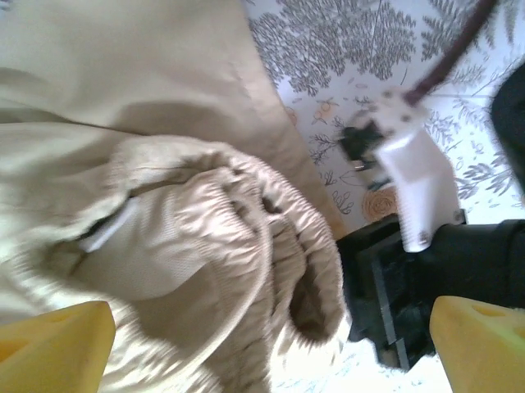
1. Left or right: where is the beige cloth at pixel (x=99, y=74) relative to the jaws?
Left.
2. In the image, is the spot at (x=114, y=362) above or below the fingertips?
Below.
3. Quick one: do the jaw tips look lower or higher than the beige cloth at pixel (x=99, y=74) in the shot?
Lower.
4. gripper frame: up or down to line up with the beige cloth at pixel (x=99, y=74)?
Up.
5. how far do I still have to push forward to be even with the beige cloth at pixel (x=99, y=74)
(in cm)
16.6 centimeters.
